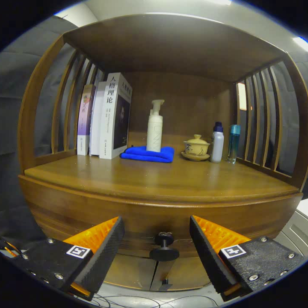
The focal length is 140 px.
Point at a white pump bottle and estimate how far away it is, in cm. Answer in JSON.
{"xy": [155, 126], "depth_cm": 39.4}
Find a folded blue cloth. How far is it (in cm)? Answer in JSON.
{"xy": [148, 154], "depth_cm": 36.2}
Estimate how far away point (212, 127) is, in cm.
49.3
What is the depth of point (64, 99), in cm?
26.8
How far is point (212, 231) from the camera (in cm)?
10.7
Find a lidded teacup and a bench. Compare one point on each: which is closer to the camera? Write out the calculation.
Lidded teacup: pixel (196, 147), depth ≈ 38.9 cm
Bench: pixel (153, 180), depth ≈ 22.6 cm
Comparison: 22.6 < 38.9
Closer to the camera: bench
